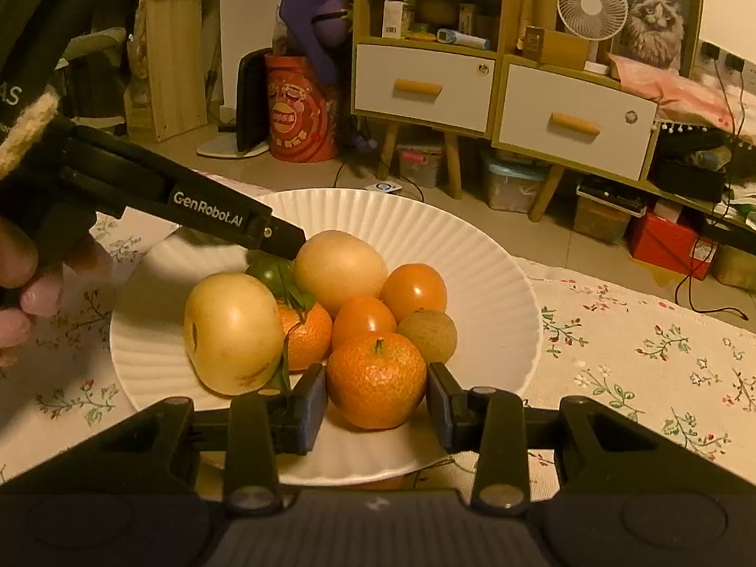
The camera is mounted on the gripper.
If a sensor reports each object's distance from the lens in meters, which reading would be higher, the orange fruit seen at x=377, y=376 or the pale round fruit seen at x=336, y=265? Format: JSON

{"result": "the pale round fruit"}

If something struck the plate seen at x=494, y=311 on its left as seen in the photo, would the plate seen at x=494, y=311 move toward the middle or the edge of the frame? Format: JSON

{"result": "the edge"}

